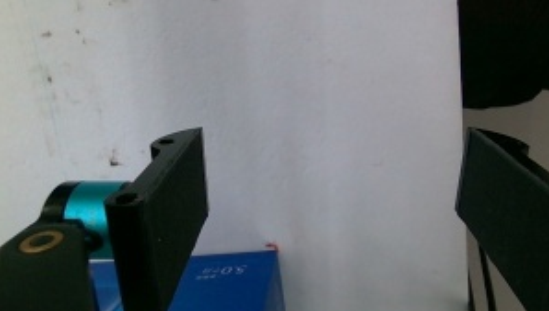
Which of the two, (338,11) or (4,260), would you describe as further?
(338,11)

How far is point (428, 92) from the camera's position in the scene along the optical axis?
0.275 metres

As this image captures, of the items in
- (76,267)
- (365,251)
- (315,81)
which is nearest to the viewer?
(76,267)

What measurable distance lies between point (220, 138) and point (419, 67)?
15.1 centimetres

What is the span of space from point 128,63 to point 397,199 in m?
0.220

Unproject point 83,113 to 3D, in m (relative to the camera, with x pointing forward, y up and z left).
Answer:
(0.304, 0.032, 0.141)

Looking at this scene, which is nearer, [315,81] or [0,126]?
[315,81]

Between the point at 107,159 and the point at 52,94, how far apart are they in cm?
6.1

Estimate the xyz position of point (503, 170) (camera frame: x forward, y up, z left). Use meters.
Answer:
(0.087, -0.003, -0.052)

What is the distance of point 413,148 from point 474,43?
180mm

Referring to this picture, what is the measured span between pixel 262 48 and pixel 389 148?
0.115 m

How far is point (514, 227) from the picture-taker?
0.083 metres

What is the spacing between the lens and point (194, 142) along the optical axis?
109mm

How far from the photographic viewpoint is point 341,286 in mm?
312

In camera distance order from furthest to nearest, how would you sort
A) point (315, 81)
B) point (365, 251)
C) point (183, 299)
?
point (365, 251) > point (315, 81) > point (183, 299)

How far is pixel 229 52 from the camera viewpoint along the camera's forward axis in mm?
283

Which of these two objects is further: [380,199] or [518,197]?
[380,199]

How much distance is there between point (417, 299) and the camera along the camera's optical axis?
1.011 feet

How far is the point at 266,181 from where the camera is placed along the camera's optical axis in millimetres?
300

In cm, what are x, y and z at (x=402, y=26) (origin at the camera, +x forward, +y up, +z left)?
(26.7, 8.9, -8.8)

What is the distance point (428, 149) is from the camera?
28.3 cm

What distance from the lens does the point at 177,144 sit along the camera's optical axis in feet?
0.339

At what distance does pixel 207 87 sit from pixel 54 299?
243 millimetres
